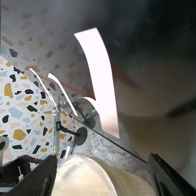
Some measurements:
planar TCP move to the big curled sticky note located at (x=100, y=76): Left 0 cm, then up 6 cm.
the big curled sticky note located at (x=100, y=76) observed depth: 9 cm.
